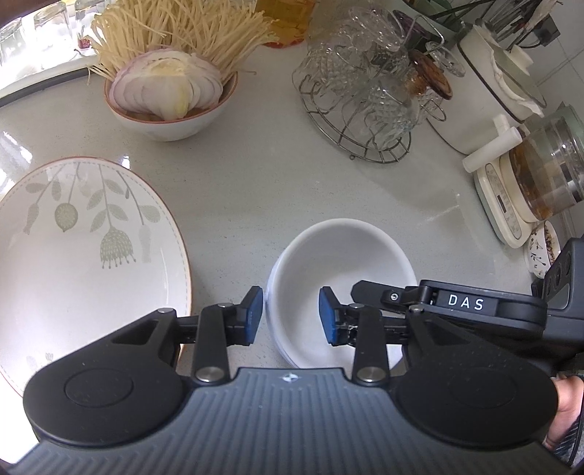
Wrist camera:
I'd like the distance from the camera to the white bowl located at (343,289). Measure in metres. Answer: 0.205 m
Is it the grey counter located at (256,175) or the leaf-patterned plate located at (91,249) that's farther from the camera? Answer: the grey counter
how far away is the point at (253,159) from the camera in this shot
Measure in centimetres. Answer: 26.0 cm
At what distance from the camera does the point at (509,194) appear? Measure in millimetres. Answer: 369 mm
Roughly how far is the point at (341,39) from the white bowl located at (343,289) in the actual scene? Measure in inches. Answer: 9.1 in
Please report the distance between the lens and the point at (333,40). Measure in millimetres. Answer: 219 mm
